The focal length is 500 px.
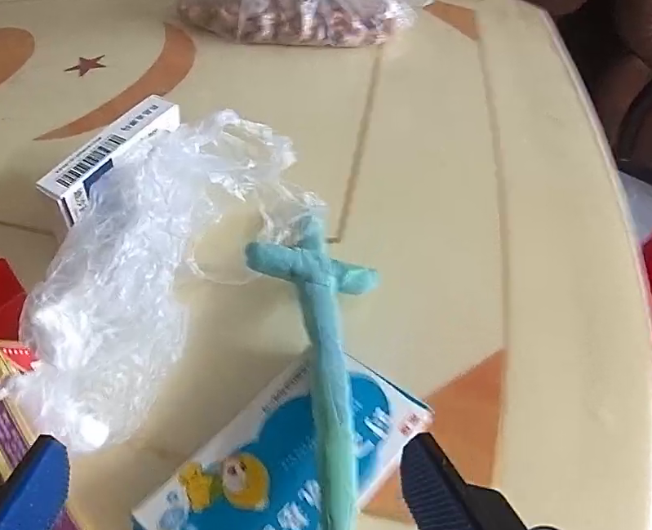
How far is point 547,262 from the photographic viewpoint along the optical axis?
292 millimetres

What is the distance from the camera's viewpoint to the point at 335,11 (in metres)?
0.407

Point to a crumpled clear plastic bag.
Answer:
(124,297)

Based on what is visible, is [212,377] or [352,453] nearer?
[352,453]

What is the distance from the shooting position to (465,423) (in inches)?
8.74

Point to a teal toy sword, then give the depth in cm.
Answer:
[324, 376], 19.1 cm

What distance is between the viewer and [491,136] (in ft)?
1.196

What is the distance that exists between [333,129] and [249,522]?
0.262 meters

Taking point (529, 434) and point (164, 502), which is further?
point (529, 434)

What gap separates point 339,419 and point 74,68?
37.7 centimetres

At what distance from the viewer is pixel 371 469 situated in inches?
7.08

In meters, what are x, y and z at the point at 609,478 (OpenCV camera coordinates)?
(0.151, 0.102, 0.211)

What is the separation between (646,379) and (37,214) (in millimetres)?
382

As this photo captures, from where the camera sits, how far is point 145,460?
0.192 m

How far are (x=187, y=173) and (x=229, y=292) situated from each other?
0.217 ft

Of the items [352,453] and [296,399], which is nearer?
[352,453]

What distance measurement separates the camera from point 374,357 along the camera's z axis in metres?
0.238

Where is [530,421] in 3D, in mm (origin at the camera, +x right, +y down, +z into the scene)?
(104, 74, 226)

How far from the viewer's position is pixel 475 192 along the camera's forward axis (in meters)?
0.321
